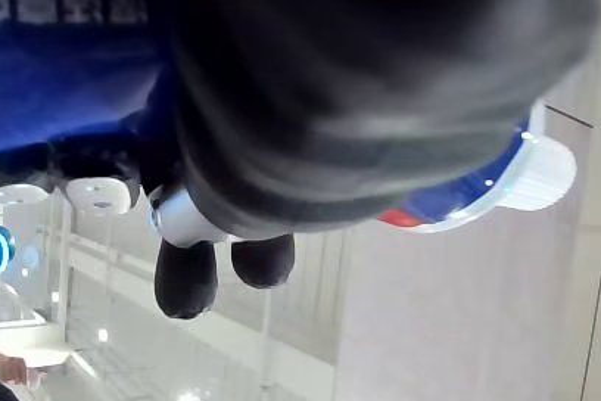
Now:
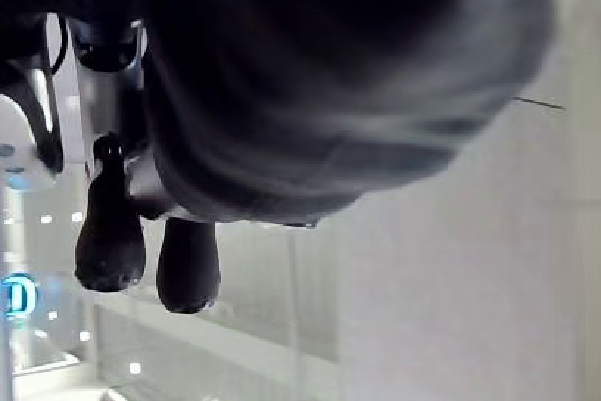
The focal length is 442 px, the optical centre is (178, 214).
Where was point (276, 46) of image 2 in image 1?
on the gripper
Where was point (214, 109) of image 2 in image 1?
on the gripper
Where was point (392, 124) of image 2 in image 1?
on the gripper
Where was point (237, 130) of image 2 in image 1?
on the gripper
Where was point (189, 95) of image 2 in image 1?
on the gripper
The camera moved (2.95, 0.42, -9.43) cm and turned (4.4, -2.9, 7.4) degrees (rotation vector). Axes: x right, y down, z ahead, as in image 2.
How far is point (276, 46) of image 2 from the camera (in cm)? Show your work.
Match in image 1: it moves with the camera, so can't triangulate
Depth by eye ≈ 5.3 cm
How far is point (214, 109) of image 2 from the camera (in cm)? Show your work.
Match in image 1: it moves with the camera, so can't triangulate
Depth by eye ≈ 6.5 cm
